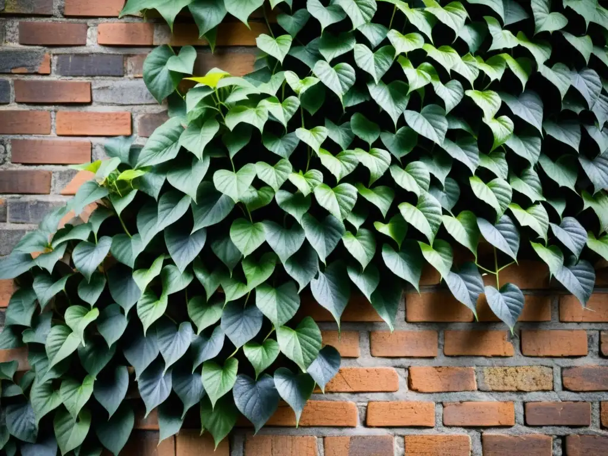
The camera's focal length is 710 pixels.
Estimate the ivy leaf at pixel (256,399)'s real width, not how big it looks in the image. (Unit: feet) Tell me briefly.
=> Somewhere near 0.4 feet.
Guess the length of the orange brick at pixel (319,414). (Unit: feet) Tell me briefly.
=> Somewhere around 0.8 feet.
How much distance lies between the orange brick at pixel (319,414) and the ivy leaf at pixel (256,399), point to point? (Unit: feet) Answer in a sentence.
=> The distance is about 0.7 feet.
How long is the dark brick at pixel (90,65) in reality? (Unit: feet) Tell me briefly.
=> About 0.6 feet, I think.
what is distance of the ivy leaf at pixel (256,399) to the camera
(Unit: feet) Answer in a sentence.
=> I'd estimate 6.2 feet.
